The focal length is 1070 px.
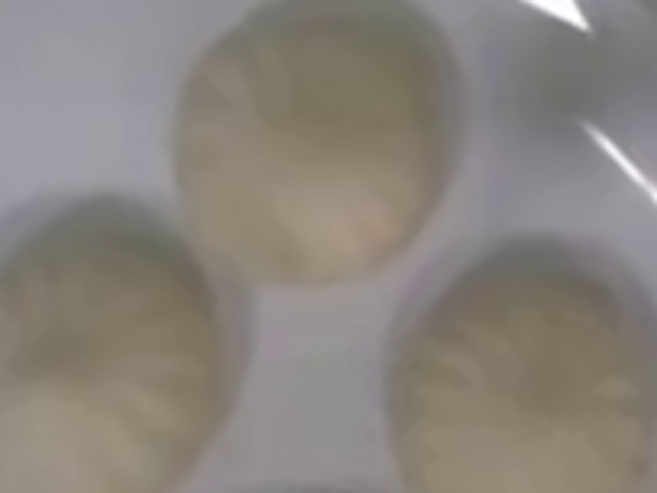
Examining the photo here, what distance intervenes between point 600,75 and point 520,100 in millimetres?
26

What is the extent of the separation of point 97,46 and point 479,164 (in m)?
0.117

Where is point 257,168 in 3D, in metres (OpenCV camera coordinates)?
(-0.018, -0.021, 0.297)

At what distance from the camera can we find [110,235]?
0.322 metres

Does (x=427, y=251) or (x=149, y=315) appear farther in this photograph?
(x=427, y=251)

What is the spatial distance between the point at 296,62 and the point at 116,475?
0.119m

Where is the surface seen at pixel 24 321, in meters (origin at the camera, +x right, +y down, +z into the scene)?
(-0.076, 0.019, 0.287)

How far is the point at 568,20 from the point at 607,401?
0.118m

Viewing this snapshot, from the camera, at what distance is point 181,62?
0.331 meters

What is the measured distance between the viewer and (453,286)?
32.7 cm

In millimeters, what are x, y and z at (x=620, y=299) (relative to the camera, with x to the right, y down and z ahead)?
(91, 16, 323)

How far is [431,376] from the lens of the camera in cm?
32.6

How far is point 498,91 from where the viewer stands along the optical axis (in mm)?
327

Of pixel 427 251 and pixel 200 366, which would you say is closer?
pixel 200 366

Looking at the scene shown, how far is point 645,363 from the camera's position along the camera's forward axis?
321 mm

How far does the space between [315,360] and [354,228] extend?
0.049 m

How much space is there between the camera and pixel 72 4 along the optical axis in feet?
1.065

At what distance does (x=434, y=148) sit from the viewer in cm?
30.6

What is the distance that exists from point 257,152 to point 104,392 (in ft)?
0.244

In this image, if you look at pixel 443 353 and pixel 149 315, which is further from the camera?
pixel 443 353

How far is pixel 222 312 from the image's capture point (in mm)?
328
